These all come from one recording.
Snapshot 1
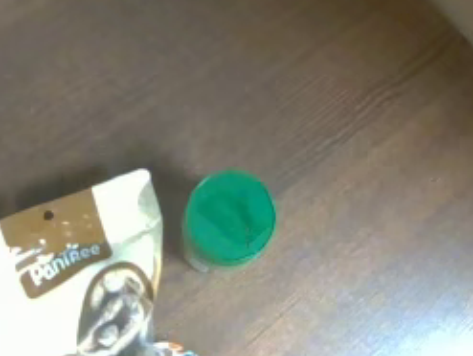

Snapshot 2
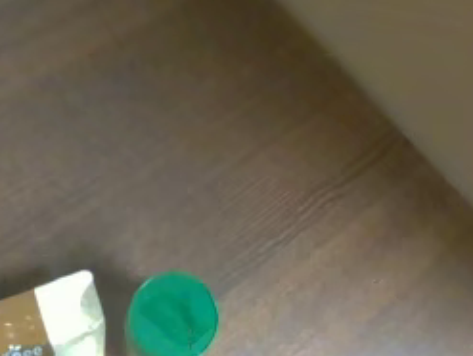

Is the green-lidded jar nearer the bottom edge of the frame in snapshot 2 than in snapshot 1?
yes
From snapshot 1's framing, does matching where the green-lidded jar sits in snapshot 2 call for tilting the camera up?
yes
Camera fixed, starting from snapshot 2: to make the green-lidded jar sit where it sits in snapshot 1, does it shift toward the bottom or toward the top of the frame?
toward the top
